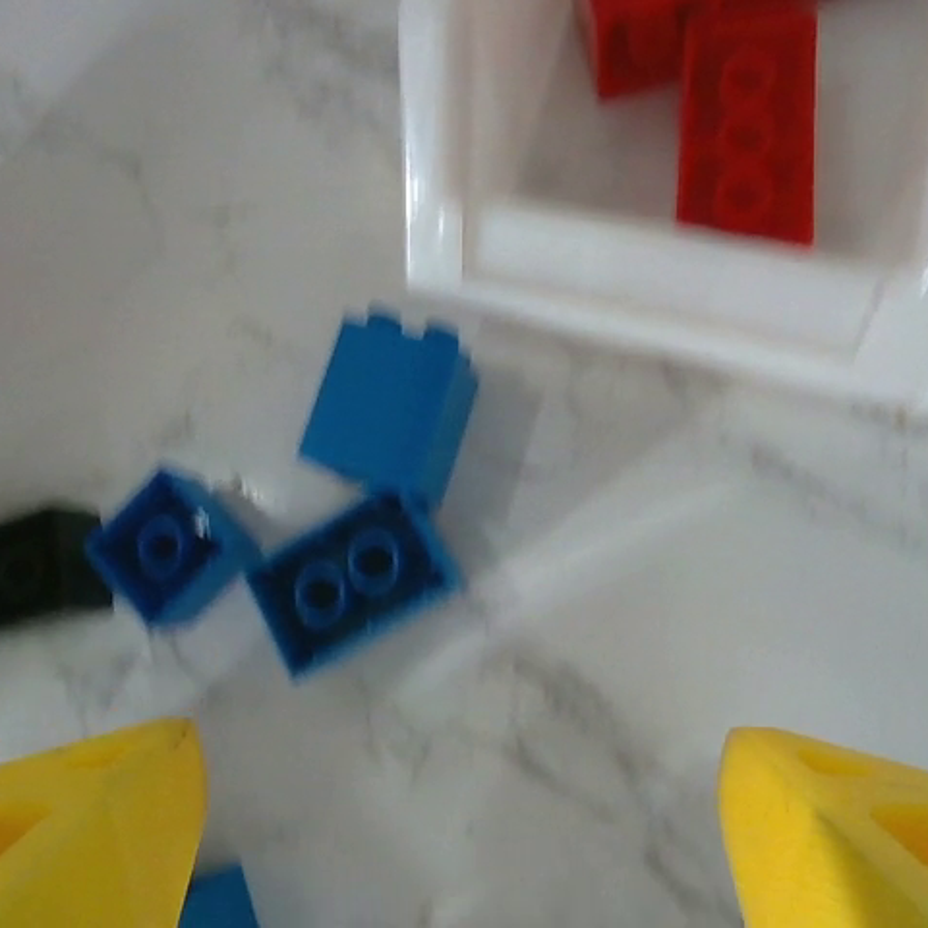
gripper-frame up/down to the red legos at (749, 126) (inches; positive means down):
-2.8
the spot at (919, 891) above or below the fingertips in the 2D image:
below
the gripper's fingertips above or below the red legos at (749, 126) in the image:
below
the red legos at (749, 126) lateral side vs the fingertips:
right
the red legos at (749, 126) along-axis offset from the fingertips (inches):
5.2
